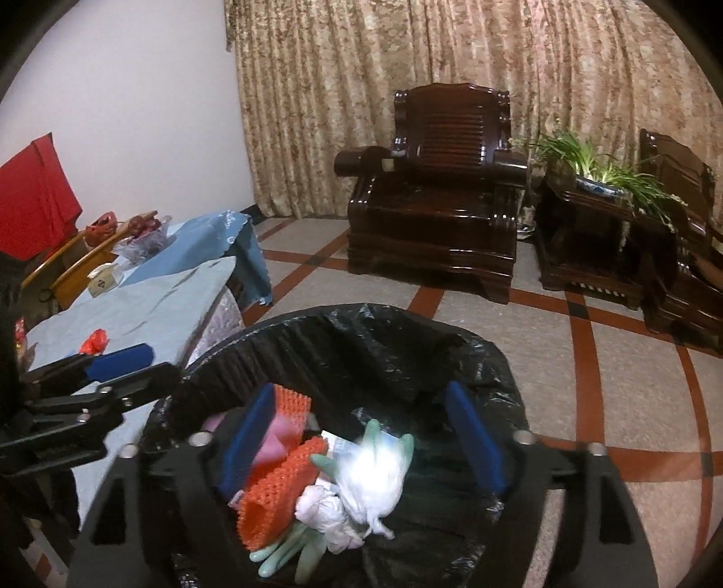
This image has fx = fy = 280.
viewer distance to the falling white crumpled plastic wad at (373, 471) - 24.3 cm
est. distance the point at (580, 258) to the falling white crumpled plastic wad at (373, 471) - 144.3 cm
the point at (293, 437) camera range - 26.7 cm
